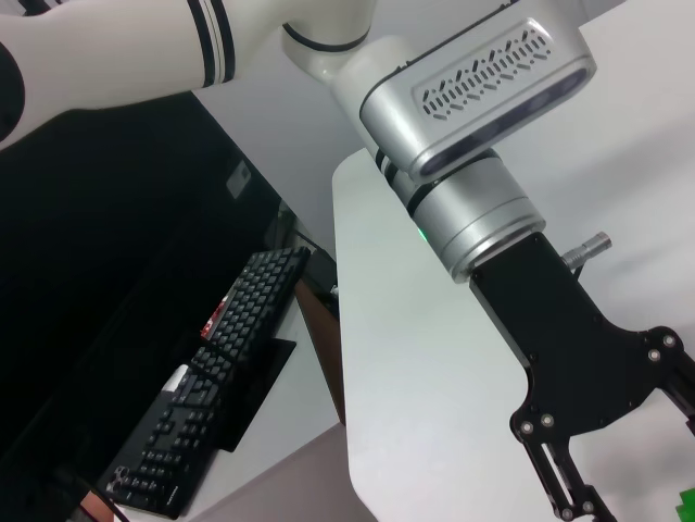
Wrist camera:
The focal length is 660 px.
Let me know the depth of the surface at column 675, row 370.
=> 28.9 centimeters
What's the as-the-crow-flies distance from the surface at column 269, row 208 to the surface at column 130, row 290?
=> 25.2 centimeters
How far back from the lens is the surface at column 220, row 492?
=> 79.3 centimeters
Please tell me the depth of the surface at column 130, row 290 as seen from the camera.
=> 76.8 centimeters
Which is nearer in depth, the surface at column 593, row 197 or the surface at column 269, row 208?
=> the surface at column 593, row 197
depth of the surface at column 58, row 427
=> 71.3 centimeters
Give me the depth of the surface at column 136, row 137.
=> 75.6 centimeters
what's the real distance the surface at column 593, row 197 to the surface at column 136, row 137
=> 51.2 centimeters
